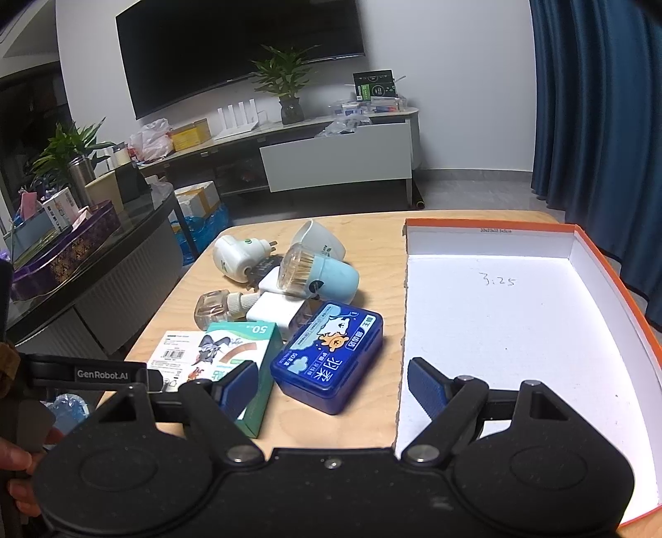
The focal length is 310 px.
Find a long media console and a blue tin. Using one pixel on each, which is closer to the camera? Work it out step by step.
Long media console: pixel (331, 145), depth ≈ 110.1 cm
Blue tin: pixel (328, 356), depth ≈ 22.6 cm
Comparison: 22.6 < 110.1
Closer: blue tin
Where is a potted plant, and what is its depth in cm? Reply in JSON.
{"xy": [285, 88], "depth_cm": 117.0}
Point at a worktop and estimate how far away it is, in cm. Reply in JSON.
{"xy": [364, 418], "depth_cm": 21.5}
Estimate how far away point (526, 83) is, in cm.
112.1
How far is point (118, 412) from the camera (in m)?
0.069
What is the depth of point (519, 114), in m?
1.251
